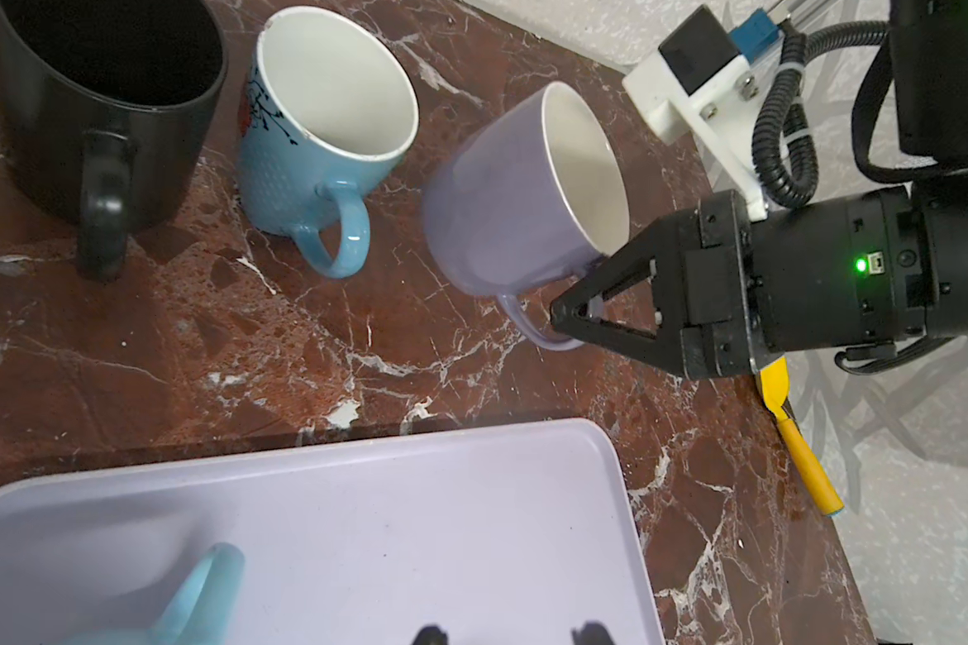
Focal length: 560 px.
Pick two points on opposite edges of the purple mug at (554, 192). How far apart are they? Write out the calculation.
Real size ~ 10.5 cm
Endpoints: (481, 295), (601, 129)
Apparent size = sqrt((601 - 481)**2 + (295 - 129)**2) = 205 px
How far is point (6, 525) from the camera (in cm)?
22.1
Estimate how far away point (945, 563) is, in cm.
62.6
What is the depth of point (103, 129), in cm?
22.0
